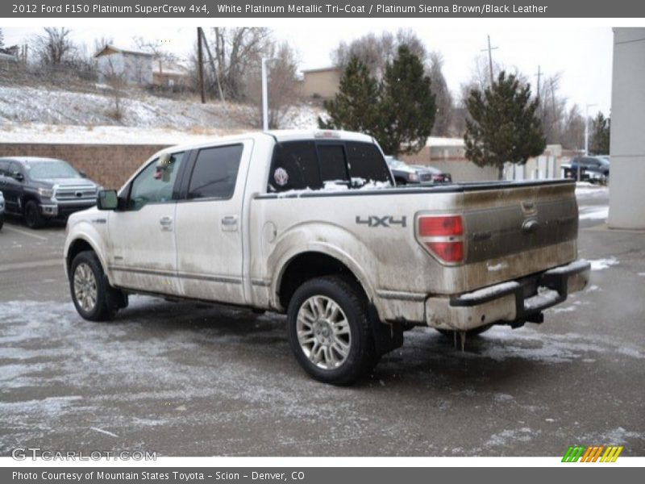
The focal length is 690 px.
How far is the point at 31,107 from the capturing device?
35844mm

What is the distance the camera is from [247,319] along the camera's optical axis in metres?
7.95

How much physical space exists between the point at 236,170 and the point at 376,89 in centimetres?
2546

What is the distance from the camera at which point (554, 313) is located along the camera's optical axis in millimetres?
7816

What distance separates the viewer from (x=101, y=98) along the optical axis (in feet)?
132

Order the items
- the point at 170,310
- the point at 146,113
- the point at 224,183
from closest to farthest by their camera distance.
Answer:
the point at 224,183 → the point at 170,310 → the point at 146,113

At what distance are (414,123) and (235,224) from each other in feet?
87.3

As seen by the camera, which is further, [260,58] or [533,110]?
[260,58]

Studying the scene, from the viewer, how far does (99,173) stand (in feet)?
87.7

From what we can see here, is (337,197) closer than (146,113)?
Yes

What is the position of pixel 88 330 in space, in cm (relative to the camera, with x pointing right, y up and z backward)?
(-256, -96, -757)

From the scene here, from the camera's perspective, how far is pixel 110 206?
24.1 feet

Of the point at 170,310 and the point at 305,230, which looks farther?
the point at 170,310

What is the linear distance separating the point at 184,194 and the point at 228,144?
2.37ft

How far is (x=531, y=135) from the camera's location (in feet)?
106

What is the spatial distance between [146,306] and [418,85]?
82.1ft

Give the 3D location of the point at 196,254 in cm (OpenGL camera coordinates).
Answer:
(-119, -12, -652)

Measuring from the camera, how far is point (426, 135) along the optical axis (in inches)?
1276

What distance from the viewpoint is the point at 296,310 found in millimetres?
5617

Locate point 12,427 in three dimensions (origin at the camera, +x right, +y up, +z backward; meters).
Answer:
(-2.08, -1.24, -4.64)

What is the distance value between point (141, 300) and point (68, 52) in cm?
3779

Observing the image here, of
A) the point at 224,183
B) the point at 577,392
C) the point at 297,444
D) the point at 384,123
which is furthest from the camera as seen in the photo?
the point at 384,123

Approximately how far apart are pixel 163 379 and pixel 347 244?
6.30 ft
